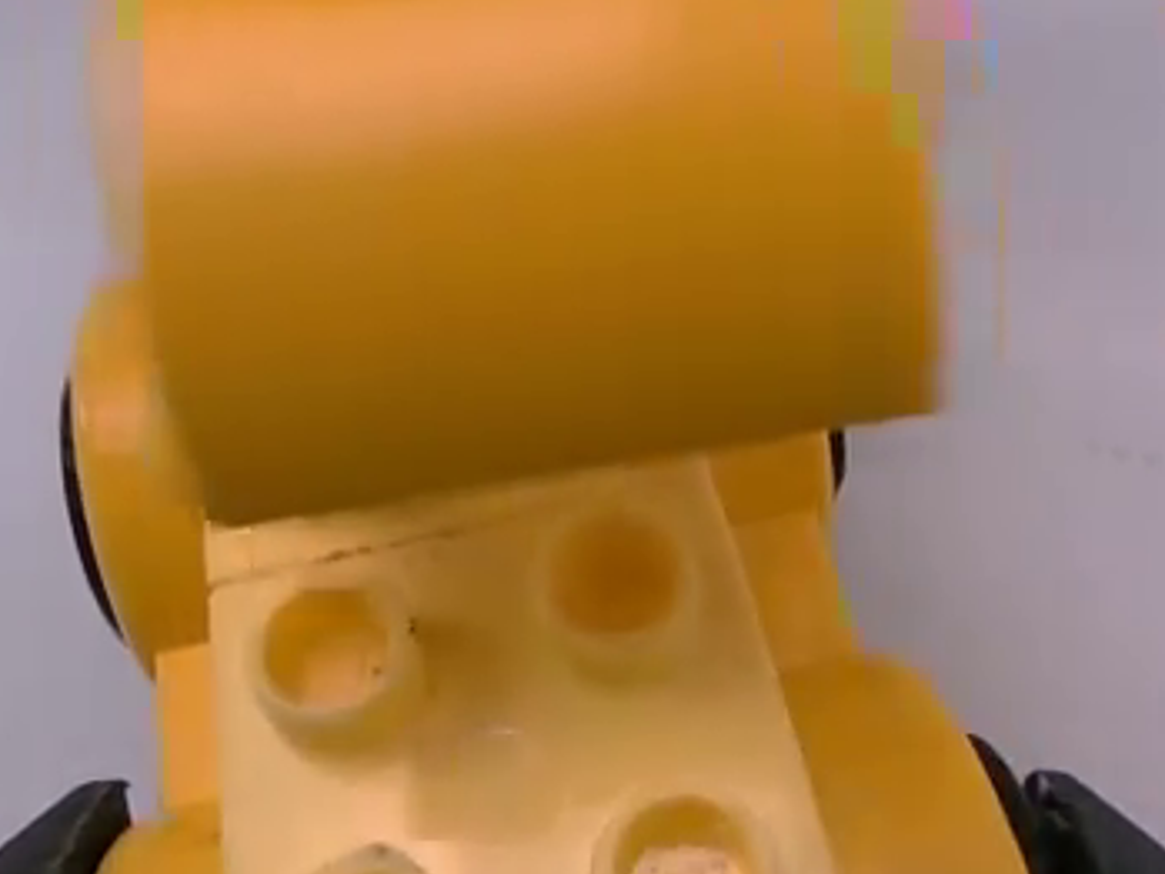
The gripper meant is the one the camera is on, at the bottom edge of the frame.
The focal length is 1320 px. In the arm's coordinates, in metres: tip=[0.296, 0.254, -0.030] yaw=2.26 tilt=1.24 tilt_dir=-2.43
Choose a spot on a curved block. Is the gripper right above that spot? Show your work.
Curved block: at (522, 198)
Going straight down, the gripper lands at: (584, 855)
Error right in the picture ~ 0.003 m
Error up in the picture ~ 0.000 m
Picture right, in the arm's axes = (cos(yaw), sin(yaw)) = (cos(2.26), sin(2.26)) = (-0.636, 0.772)
Picture up, in the arm's axes = (-sin(yaw), cos(yaw)) = (-0.772, -0.636)
Move = error right * picture right + error up * picture up = 0.003 * (-0.636, 0.772) + 0.000 * (-0.772, -0.636) = (-0.002, 0.002) m
Target = tip + move = (0.296, 0.254) + (-0.002, 0.002) = (0.294, 0.256) m
Distance to move = sqrt((-0.002)**2 + 0.002**2) = 0.003 m
Lined up (within 0.02 m)? 0.003 < 0.02, so yes
